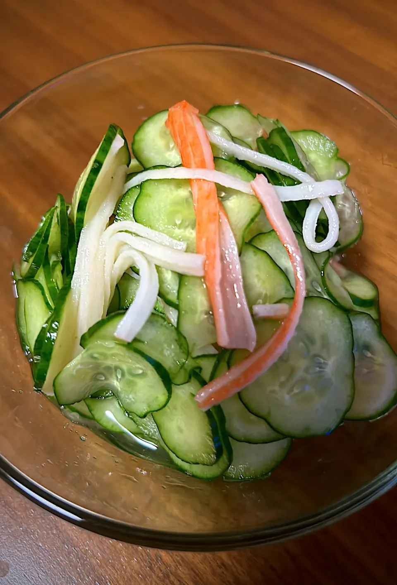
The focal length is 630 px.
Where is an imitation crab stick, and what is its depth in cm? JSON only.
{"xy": [209, 226], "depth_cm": 18.8}
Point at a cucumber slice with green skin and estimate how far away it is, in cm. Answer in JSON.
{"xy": [308, 375], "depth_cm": 18.3}
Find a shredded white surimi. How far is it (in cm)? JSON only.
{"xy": [240, 184], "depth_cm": 19.6}
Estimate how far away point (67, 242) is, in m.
0.21
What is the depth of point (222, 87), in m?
0.27
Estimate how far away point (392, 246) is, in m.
0.23
